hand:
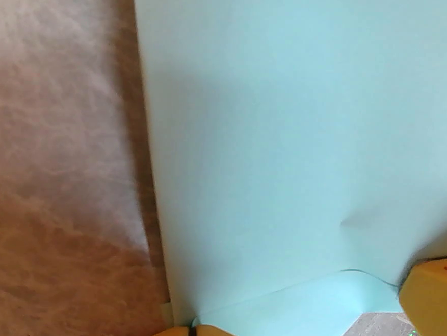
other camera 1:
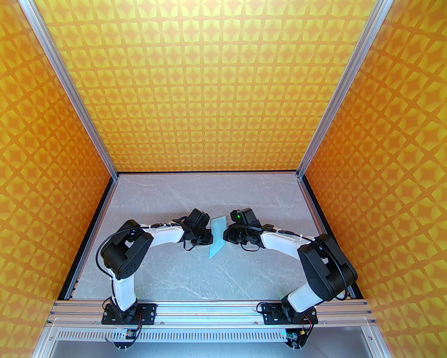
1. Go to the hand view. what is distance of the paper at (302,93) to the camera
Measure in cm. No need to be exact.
8 centimeters.
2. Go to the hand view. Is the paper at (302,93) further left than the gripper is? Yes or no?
No.
